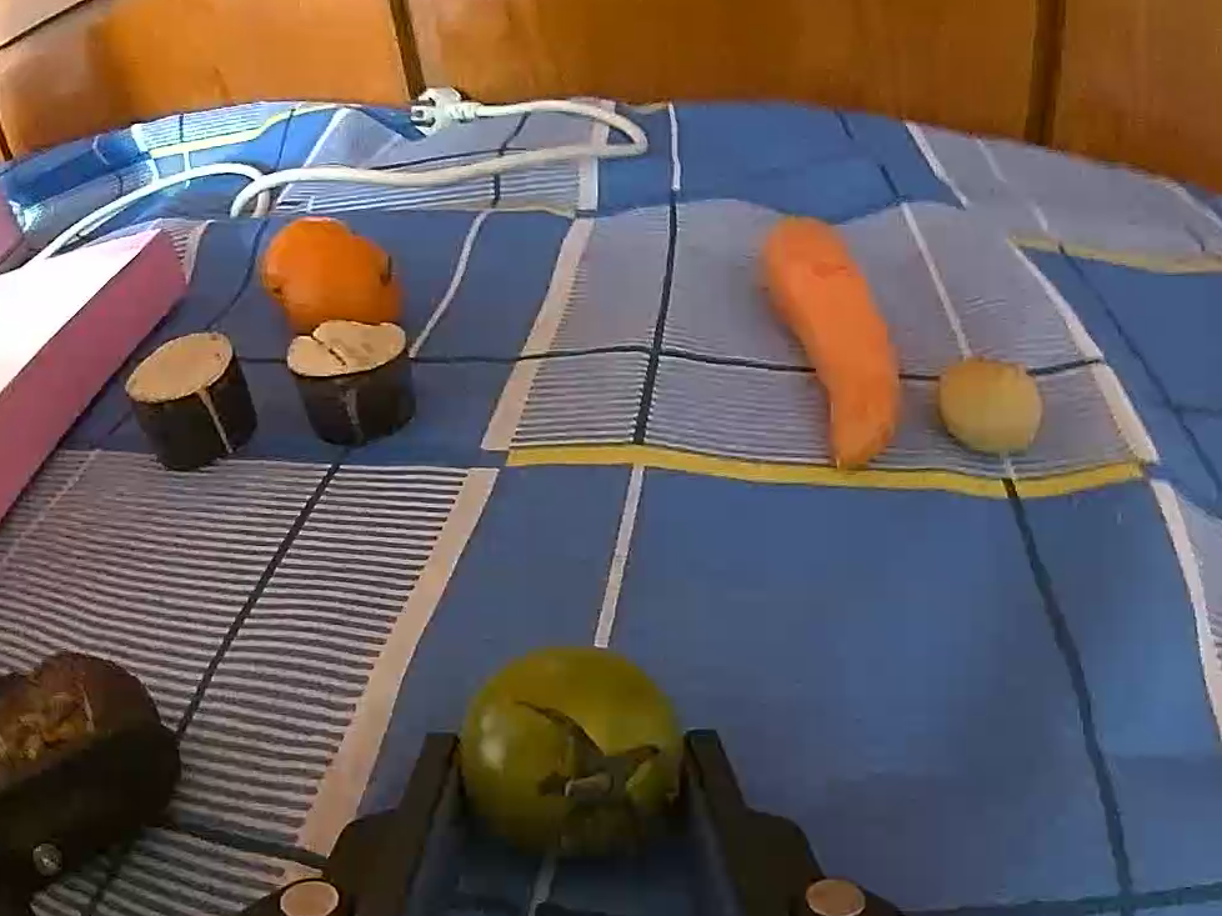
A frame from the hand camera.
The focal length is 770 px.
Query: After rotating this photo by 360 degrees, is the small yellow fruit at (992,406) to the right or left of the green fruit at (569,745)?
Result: right
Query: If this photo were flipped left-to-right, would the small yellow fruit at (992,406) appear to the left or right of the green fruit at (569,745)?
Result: left
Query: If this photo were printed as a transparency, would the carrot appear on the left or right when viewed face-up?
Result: right
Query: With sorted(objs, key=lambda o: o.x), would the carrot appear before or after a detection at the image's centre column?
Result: after
